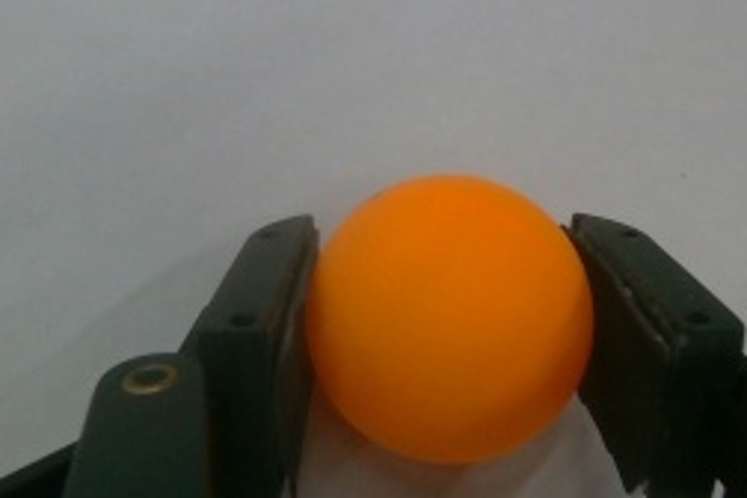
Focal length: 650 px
Question: Please work out how wide the orange ball located at (x=452, y=300) is.
Answer: 3.4cm.

Question: From this vantage point, how far off is the orange ball located at (x=452, y=300)?
Answer: 6.8cm.

